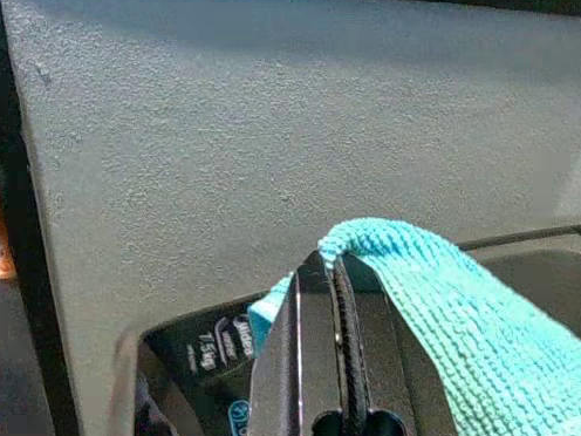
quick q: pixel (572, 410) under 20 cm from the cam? Yes
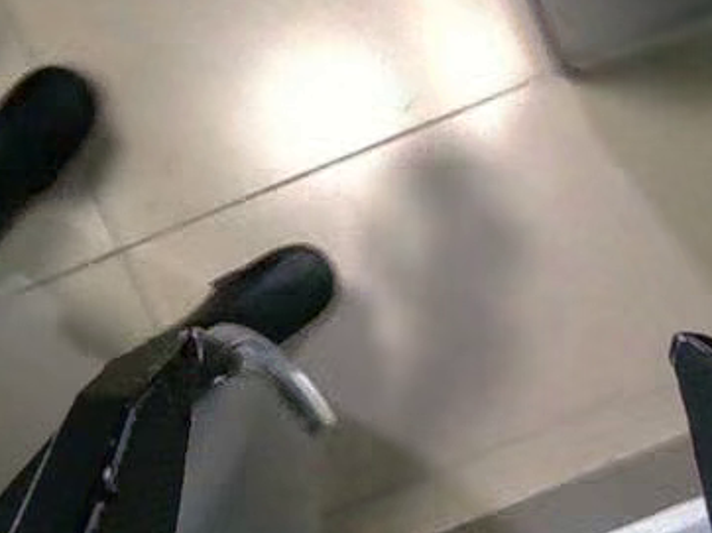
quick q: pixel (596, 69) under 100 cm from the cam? Yes
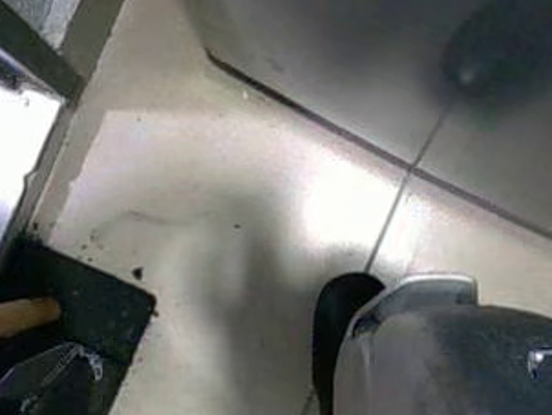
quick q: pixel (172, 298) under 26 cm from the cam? No
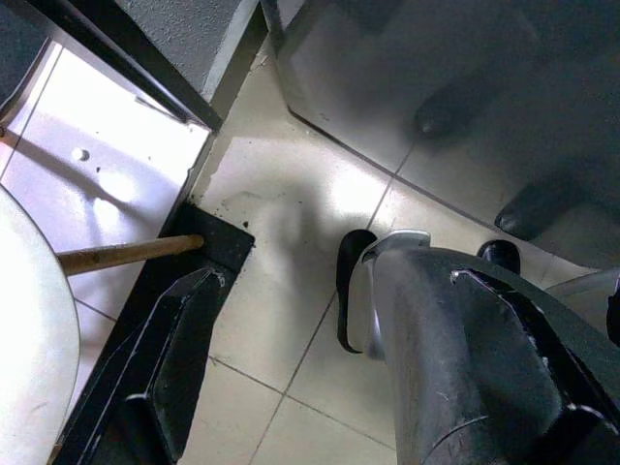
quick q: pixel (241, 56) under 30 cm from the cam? No
